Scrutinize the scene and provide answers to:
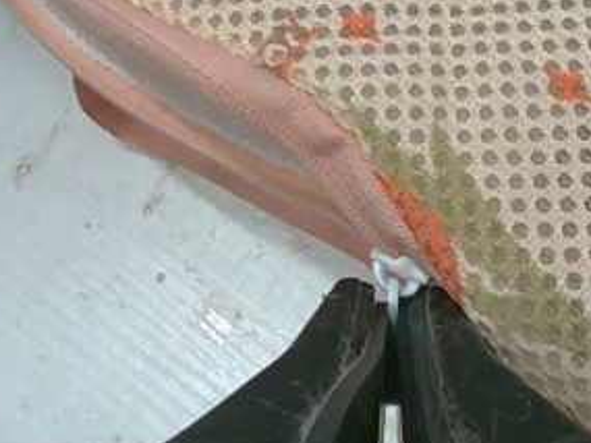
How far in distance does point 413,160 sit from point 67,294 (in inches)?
4.64

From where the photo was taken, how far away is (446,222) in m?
0.127

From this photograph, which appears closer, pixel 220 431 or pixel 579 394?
pixel 220 431

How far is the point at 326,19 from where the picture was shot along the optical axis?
138 millimetres

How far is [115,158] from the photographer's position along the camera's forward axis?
224 mm

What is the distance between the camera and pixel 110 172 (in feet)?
0.732

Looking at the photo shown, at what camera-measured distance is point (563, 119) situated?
0.128 meters

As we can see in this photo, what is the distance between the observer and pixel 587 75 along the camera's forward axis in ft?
0.425

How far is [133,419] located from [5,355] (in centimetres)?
3.7

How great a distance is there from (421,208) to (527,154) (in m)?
0.017

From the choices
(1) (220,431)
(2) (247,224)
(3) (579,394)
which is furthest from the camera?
(2) (247,224)

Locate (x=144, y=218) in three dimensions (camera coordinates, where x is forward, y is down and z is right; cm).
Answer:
(21.8, -0.1, -3.5)

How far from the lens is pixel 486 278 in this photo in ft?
0.408

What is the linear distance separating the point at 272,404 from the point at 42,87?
16.2cm

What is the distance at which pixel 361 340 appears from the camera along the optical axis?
4.69 inches

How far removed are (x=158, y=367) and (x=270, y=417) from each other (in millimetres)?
125

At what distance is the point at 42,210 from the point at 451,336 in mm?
140

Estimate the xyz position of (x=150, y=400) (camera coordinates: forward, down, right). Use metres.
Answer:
(0.209, 0.040, -0.032)

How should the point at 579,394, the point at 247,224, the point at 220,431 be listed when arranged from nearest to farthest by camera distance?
the point at 220,431, the point at 579,394, the point at 247,224

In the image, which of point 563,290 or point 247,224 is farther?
point 247,224

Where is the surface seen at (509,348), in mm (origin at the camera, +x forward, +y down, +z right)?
(122, 17, 30)

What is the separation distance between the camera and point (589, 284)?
0.122 meters
